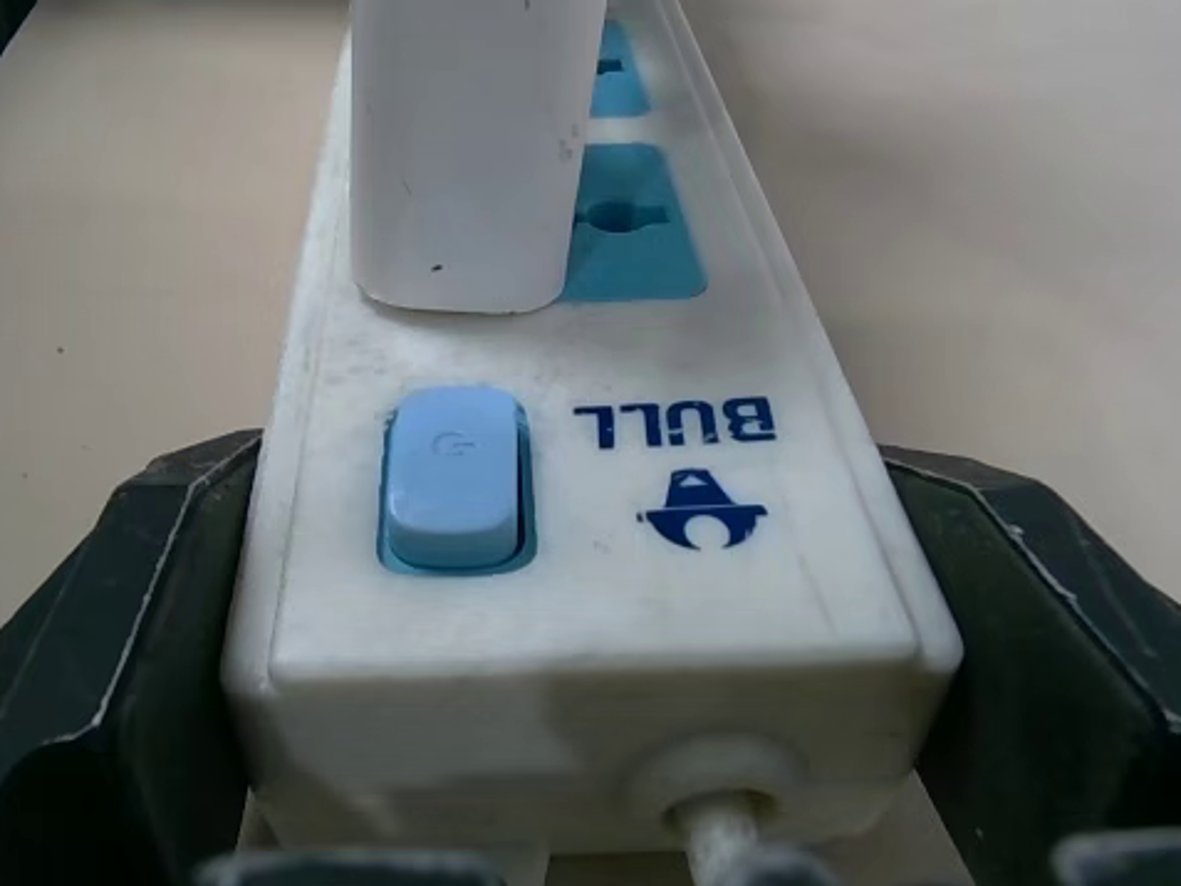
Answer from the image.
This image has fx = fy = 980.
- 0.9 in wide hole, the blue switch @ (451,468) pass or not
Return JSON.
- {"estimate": true}
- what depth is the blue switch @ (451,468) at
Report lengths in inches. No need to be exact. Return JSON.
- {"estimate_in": 3}
